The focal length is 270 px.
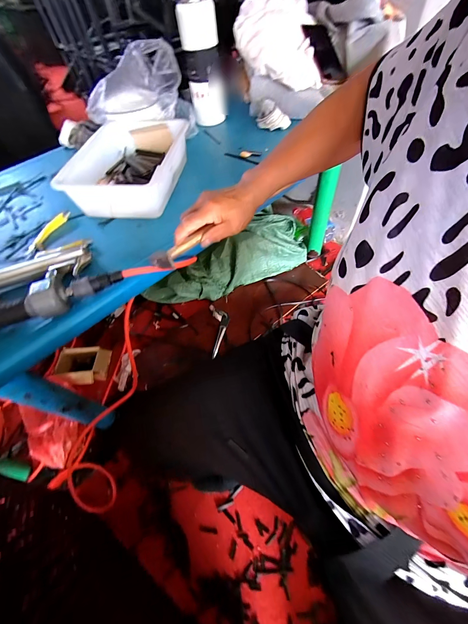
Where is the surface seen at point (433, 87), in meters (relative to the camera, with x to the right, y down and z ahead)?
(0.138, -0.156, 0.185)

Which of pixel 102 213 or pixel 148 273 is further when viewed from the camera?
pixel 102 213

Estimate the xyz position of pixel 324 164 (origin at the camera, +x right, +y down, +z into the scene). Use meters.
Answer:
(0.124, -0.203, 0.366)

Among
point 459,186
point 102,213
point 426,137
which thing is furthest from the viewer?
point 102,213

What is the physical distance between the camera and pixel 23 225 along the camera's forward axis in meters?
0.560

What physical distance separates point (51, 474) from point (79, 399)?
0.981 ft

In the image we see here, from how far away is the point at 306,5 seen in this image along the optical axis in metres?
0.656

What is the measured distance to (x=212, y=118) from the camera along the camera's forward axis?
0.741 meters

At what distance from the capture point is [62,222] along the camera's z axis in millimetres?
544

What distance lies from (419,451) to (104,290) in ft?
1.389

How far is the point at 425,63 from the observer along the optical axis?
0.661 ft

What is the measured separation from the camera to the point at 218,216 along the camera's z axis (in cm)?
35.6

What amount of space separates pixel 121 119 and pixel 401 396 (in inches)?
30.45

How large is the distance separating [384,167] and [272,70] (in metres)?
0.621

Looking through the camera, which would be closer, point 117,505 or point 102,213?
point 102,213

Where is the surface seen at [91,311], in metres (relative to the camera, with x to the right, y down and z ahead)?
(-0.225, 0.000, 0.419)

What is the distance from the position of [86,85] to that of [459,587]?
2862 mm

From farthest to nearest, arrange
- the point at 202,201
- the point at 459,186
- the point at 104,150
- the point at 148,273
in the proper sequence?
the point at 104,150 > the point at 148,273 > the point at 202,201 > the point at 459,186

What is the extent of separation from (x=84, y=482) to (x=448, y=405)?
85.5cm

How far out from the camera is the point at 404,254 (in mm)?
187

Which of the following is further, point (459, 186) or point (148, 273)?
point (148, 273)

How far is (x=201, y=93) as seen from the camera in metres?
0.690

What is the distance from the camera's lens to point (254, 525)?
2.092ft
